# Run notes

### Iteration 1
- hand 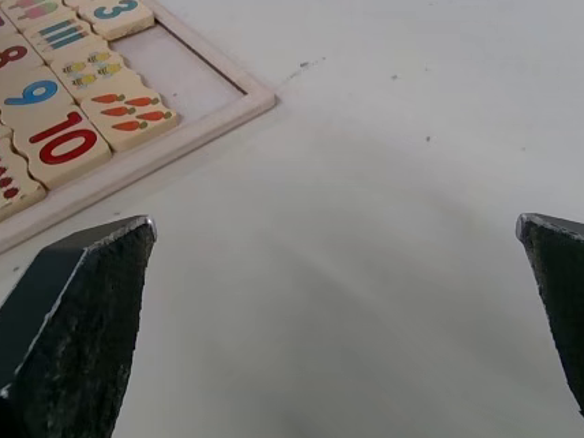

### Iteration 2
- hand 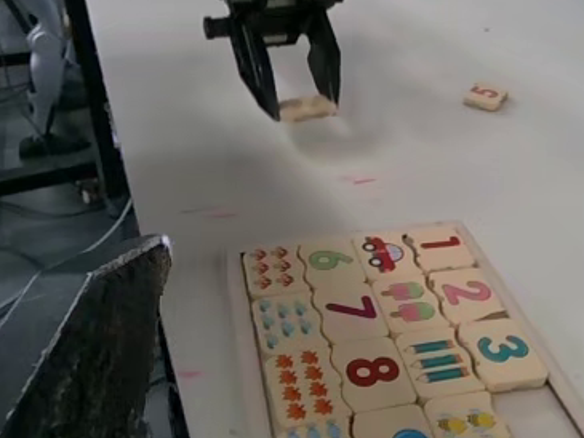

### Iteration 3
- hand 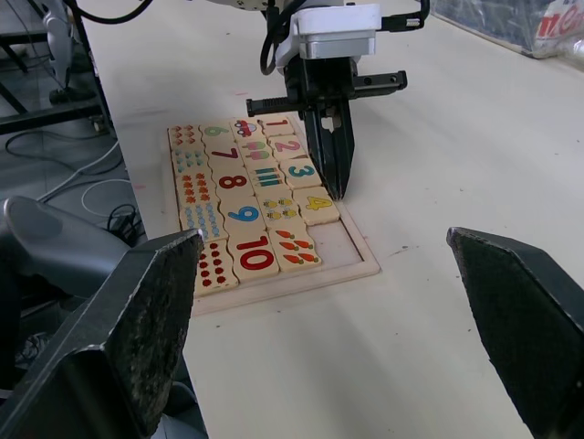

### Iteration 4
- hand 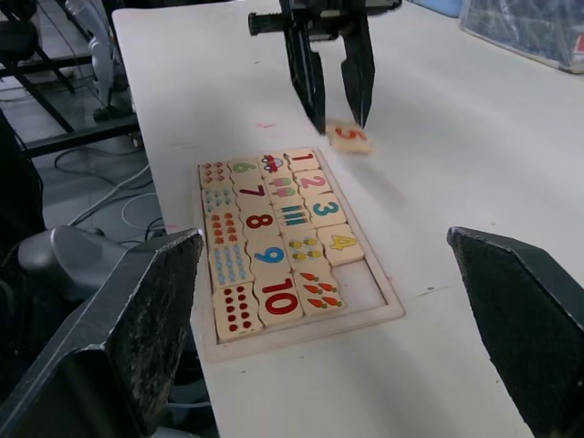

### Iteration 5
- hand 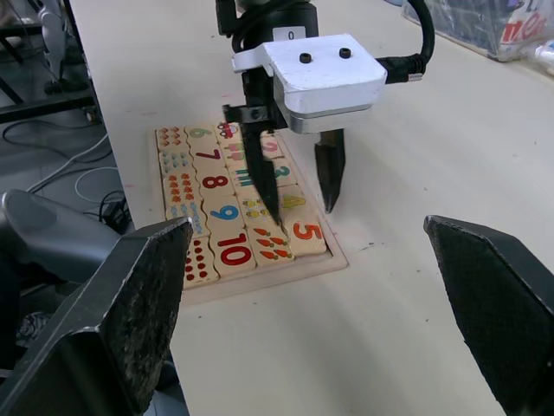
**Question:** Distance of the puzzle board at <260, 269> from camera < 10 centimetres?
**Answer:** no

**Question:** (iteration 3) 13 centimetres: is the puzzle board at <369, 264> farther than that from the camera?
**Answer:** yes

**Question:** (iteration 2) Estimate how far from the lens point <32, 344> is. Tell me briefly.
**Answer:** Looks like 6.6 centimetres.

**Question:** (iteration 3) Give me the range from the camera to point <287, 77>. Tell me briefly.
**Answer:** Close to 27.2 centimetres.

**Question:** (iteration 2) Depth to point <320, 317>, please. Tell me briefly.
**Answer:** 27.6 centimetres from the camera.

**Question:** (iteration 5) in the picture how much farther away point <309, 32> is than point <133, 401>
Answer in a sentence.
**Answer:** My estimate is 13.8 centimetres.

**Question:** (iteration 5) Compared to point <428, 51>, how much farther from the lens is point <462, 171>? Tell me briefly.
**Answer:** Estimated 15.6 centimetres.

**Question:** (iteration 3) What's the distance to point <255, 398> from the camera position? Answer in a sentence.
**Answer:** I'd estimate 17.3 centimetres.

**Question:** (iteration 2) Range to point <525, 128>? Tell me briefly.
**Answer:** 43.1 centimetres or so.

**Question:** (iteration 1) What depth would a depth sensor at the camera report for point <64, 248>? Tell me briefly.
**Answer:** Around 7.5 centimetres.

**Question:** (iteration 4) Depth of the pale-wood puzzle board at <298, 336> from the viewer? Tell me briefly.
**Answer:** 22.1 centimetres.

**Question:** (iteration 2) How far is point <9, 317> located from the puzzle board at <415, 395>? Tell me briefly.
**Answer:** Estimated: 19.3 centimetres.

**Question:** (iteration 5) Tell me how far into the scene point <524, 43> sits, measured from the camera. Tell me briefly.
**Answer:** 50.4 centimetres, roughly.

